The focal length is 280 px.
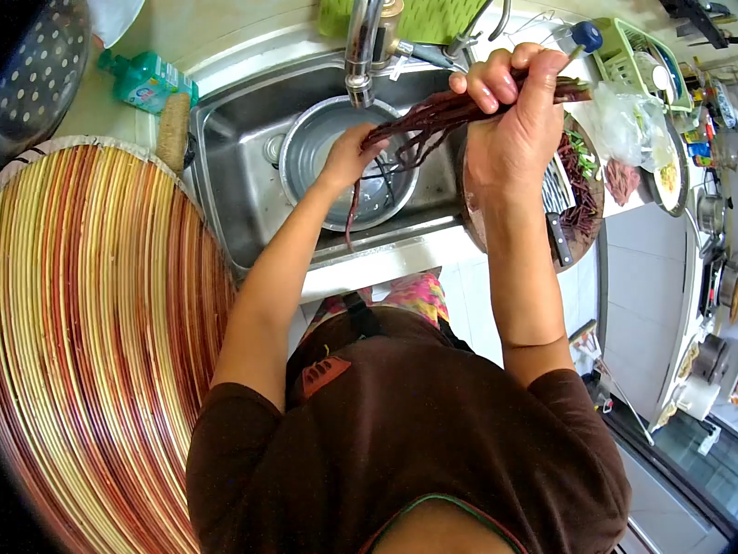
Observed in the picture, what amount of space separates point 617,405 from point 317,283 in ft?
6.661

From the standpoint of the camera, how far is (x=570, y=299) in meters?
1.476

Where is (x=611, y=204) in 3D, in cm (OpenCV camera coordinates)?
(63.9, -18.5, 52.7)

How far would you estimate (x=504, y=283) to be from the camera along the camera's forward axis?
27.0 centimetres

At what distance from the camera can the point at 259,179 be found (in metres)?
0.674

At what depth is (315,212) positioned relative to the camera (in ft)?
1.308

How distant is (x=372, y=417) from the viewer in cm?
25.3

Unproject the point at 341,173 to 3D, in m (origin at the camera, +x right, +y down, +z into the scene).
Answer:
(-0.043, -0.155, 0.406)

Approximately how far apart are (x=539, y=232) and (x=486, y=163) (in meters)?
0.078

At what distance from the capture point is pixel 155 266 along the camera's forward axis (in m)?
0.310

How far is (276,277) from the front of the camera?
344 millimetres

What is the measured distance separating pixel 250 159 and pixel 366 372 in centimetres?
61.5

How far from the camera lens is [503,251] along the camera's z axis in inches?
9.53

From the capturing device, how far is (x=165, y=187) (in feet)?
1.045

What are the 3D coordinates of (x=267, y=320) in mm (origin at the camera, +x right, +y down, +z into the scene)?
(-122, 52, 320)

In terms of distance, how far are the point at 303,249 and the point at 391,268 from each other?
0.204 meters
